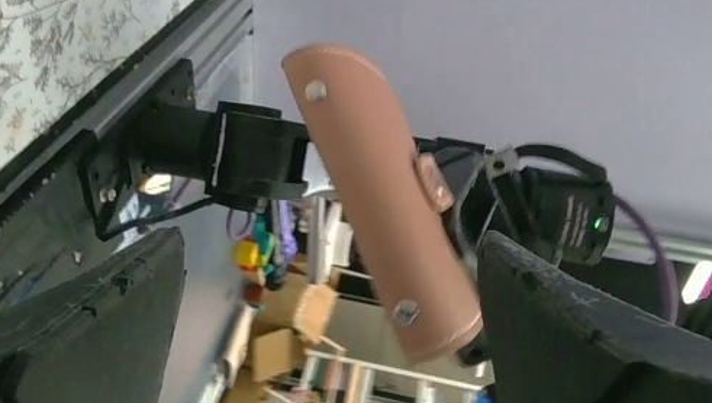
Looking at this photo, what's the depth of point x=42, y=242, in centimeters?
43.5 cm, roughly.
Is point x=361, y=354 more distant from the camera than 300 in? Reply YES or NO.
NO
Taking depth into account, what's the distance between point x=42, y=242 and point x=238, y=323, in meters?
Somewhere around 0.572 m.
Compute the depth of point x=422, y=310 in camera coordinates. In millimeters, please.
About 205 mm from the camera.
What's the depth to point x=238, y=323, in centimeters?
It's roughly 98.3 cm from the lens.
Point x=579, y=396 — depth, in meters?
Depth: 0.086 m.
